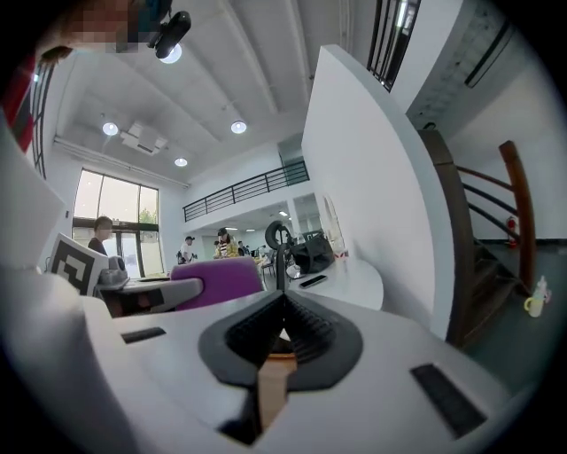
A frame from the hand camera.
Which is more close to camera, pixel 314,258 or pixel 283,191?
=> pixel 314,258
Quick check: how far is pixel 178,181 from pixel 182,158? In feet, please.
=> roughly 5.0 feet
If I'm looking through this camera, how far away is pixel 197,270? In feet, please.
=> roughly 0.5 feet
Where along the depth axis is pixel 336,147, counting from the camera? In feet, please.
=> roughly 3.2 feet
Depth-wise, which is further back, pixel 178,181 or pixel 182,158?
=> pixel 178,181
